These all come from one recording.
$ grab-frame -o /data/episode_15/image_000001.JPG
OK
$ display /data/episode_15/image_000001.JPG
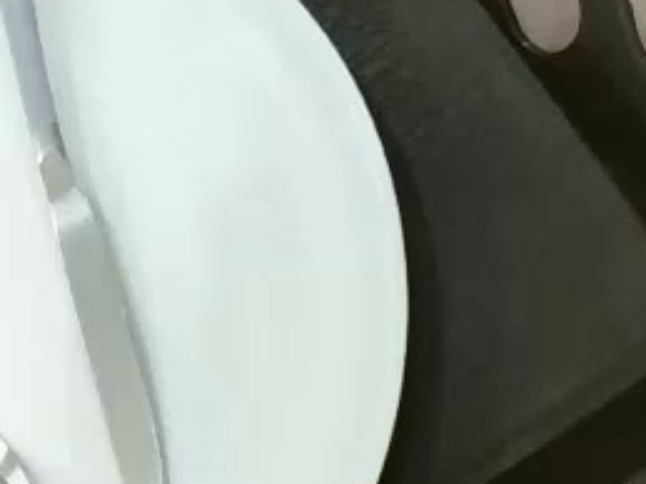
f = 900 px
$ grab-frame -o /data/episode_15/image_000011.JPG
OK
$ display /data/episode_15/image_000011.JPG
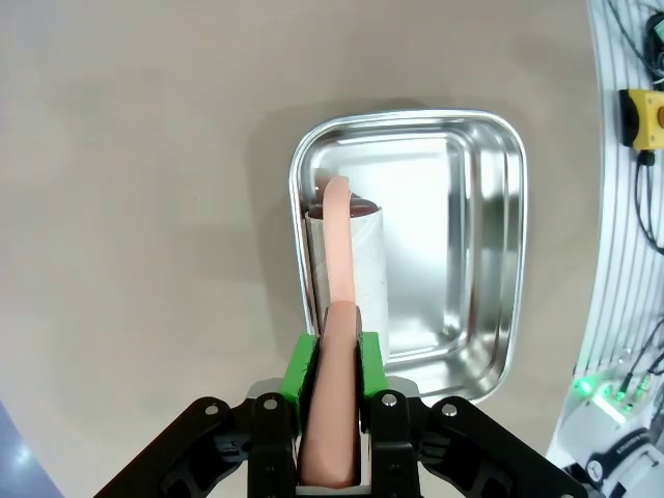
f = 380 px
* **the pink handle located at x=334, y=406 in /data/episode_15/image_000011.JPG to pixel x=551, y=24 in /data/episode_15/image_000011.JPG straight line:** 11.4 inches
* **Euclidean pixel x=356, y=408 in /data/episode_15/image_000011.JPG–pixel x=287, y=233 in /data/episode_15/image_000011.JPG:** 5.8 inches
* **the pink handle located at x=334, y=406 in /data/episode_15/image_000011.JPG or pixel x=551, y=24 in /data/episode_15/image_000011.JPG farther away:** pixel x=551, y=24 in /data/episode_15/image_000011.JPG
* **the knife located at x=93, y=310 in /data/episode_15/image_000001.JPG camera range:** 9.5 inches
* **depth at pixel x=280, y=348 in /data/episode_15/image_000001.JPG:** 9.0 inches
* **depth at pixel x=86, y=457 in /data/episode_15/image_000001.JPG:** 9.3 inches
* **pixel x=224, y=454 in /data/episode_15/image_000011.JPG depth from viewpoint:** 3.8 inches
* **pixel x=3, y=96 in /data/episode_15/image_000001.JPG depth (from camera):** 10.1 inches
